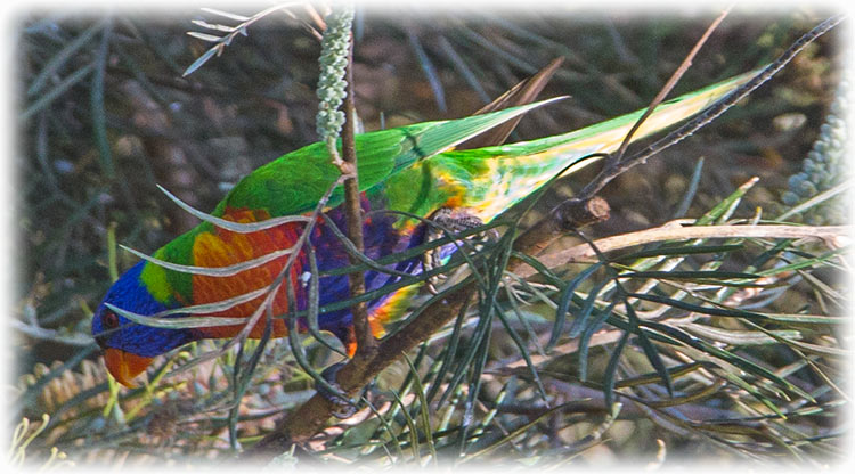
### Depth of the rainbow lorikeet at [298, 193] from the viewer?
around 20.1 inches

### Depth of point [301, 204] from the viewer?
around 20.1 inches

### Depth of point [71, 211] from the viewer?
around 26.5 inches

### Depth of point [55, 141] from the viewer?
around 26.6 inches

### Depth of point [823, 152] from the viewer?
around 16.4 inches

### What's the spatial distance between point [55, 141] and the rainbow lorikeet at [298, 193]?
around 9.0 inches

